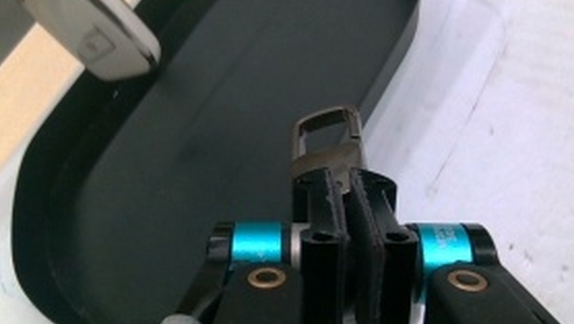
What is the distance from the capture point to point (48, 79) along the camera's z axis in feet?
1.089

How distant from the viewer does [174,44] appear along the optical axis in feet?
0.971

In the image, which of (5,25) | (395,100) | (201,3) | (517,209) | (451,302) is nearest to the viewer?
(451,302)

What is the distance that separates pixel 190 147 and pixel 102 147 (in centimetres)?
5.7

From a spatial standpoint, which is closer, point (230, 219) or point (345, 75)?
point (230, 219)

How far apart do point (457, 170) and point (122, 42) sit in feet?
0.565

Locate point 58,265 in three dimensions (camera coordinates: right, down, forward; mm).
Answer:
(-127, 58, 248)

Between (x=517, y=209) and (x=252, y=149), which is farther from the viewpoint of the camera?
(x=252, y=149)

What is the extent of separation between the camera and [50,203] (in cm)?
26.1

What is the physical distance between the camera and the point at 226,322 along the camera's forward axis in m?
0.061

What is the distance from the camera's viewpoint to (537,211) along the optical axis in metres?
0.218

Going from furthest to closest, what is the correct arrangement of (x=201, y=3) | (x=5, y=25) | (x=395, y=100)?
(x=5, y=25) → (x=201, y=3) → (x=395, y=100)

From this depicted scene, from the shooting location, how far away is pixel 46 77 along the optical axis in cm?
33.3

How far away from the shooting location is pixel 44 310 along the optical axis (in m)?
0.215

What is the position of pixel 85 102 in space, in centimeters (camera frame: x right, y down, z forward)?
(-11.9, -3.5, 26.9)

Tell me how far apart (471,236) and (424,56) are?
0.662 ft

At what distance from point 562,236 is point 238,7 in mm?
232

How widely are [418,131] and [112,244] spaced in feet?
0.592

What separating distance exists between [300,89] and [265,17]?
6.0 centimetres

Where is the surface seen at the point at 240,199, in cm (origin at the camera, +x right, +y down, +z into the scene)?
(-2.5, 2.1, 24.6)

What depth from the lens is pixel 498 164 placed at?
0.757 ft

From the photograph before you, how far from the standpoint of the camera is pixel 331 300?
0.081 meters

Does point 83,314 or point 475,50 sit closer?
point 83,314
